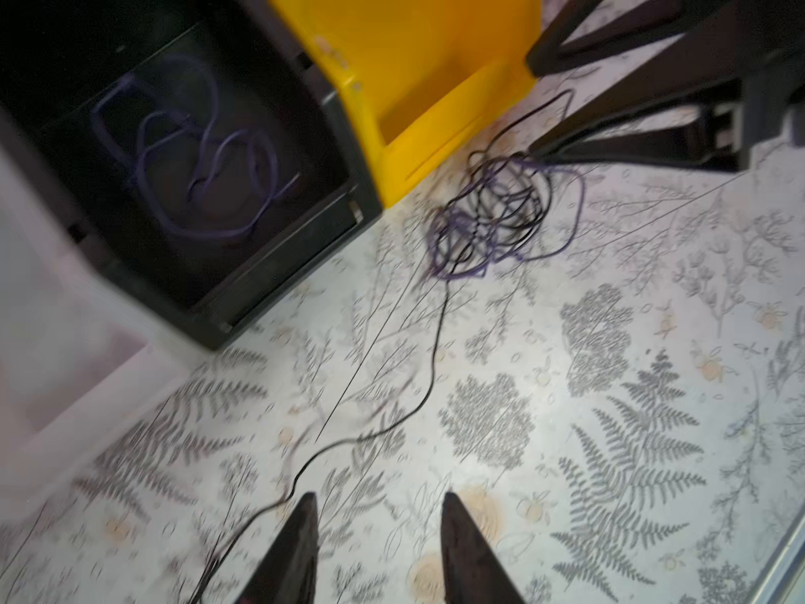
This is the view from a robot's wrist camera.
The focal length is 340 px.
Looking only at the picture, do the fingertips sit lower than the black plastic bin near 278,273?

yes

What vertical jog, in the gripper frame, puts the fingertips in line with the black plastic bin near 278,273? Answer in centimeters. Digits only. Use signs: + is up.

2.6

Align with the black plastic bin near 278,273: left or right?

left

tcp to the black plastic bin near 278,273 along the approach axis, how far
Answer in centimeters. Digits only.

10.3

